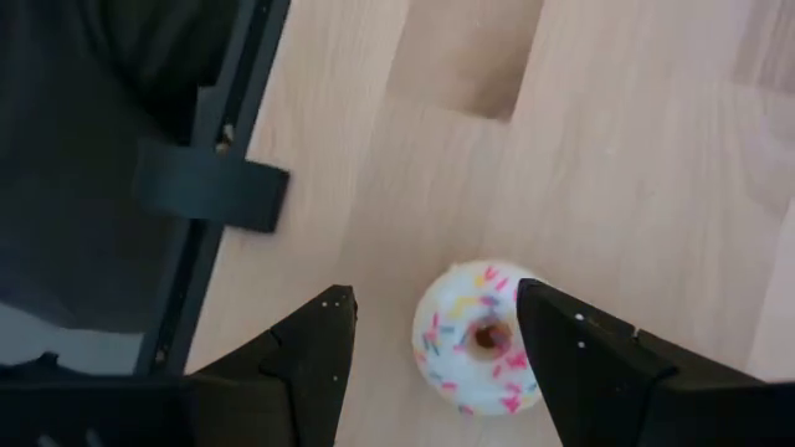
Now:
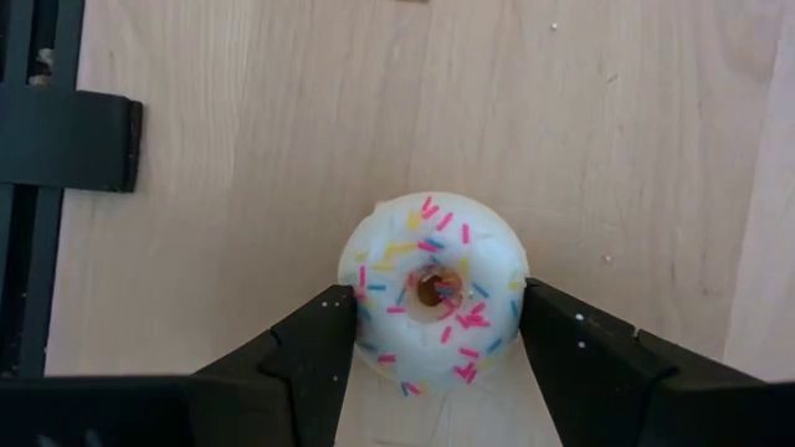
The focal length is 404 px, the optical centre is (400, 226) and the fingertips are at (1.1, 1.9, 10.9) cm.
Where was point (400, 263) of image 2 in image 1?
[465, 312]
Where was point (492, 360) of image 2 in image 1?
[531, 397]
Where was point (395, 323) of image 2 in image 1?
[458, 358]
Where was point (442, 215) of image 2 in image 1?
[500, 279]
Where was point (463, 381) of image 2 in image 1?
[508, 410]
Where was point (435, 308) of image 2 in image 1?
[489, 350]
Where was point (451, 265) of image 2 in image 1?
[504, 317]
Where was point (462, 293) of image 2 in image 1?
[511, 340]
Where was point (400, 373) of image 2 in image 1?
[458, 398]
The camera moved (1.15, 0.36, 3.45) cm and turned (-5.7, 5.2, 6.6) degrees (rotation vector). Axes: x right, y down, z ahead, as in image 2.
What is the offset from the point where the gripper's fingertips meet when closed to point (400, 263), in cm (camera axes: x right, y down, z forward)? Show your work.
In image 1: (465, 312)
Lens distortion: small
With the camera's turn undone = (465, 312) rotated by (5.7, -5.2, -6.6) degrees = (434, 264)
Shift in x = 434 - 400 = 34 px
Pixels from centre = 434 - 400 = 34 px
Depth = (focal length * move right - pixels from centre * move ahead) / shift = (404 * 1.15 - 34 * 3.45) / 34 = (464.6 - 117.3) / 34 = 347.3 / 34 = 10.2 cm
Right of the camera = (x - centre x) * depth / focal length = (400 - 400) * 10.2 / 404 = 0.0 cm
Down from the camera = (y - centre y) * depth / focal length = (263 - 226) * 10.2 / 404 = 0.9 cm
Offset = (right, down, depth) - fingertips = (0.0, 0.9, 10.2) - (1.1, 1.9, 10.9) = (-1.1, -1.0, -0.7) cm
Is that point where the fingertips would close? maybe
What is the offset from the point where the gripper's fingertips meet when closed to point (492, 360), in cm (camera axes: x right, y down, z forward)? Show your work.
In image 1: (531, 397)
Lens distortion: small
With the camera's turn undone = (531, 397) rotated by (5.7, -5.2, -6.6) degrees = (503, 335)
Shift in y = 335 - 360 = -25 px
Pixels from centre = 335 - 226 = 109 px
Depth = (focal length * move down - pixels from centre * move ahead) / shift = (404 * 0.36 - 109 * 3.45) / (-25) = (145.44 - 376.05) / (-25) = -230.61 / (-25) = 9.2 cm
Right of the camera = (x - centre x) * depth / focal length = (492 - 400) * 9.2 / 404 = 2.1 cm
Down from the camera = (y - centre y) * depth / focal length = (360 - 226) * 9.2 / 404 = 3.1 cm
Offset = (right, down, depth) - fingertips = (2.1, 3.1, 9.2) - (1.1, 1.9, 10.9) = (1.0, 1.2, -1.7) cm
Is that point where the fingertips would close? yes
